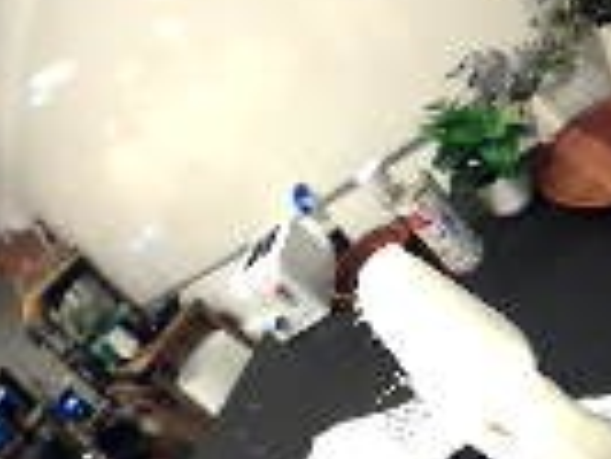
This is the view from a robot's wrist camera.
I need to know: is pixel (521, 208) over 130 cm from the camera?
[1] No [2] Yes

[1] No

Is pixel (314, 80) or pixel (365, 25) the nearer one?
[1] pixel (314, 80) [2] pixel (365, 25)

[2] pixel (365, 25)

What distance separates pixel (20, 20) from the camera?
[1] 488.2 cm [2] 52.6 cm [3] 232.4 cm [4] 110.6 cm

[4] 110.6 cm

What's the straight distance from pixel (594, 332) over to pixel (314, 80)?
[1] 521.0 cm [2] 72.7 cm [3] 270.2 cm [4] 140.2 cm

[2] 72.7 cm

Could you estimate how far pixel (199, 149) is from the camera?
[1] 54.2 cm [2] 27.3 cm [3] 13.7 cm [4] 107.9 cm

[4] 107.9 cm

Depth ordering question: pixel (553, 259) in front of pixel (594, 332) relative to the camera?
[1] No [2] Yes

[1] No

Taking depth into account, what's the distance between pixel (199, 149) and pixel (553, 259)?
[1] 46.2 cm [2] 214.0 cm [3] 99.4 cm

[3] 99.4 cm

